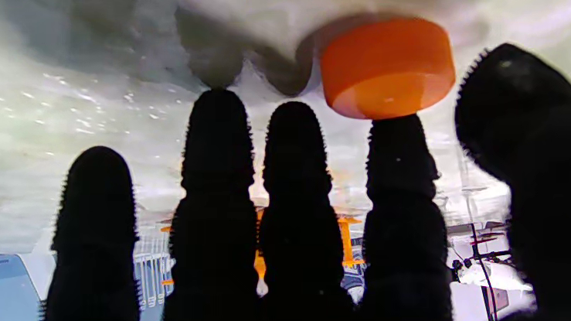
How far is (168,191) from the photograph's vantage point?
260mm

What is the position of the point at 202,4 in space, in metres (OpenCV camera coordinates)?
(-0.017, -0.032, 0.085)

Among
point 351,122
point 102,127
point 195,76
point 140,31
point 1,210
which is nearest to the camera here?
point 140,31

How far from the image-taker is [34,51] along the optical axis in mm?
97

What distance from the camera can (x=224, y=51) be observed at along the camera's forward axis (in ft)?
0.341

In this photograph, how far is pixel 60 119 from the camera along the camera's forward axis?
5.38 inches

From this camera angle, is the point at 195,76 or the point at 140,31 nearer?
the point at 140,31

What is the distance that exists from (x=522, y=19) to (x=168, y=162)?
0.498 feet

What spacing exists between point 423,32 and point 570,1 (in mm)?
36

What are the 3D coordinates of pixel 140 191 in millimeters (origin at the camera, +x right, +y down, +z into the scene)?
(-86, 18, 255)

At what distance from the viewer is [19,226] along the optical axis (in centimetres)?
34.0

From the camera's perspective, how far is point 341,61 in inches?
3.95

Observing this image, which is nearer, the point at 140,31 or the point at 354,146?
the point at 140,31

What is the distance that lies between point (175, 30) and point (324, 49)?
0.121 ft

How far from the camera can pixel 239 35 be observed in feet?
0.322

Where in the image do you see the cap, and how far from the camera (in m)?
(388, 66), 0.094 m

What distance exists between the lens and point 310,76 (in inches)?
4.78
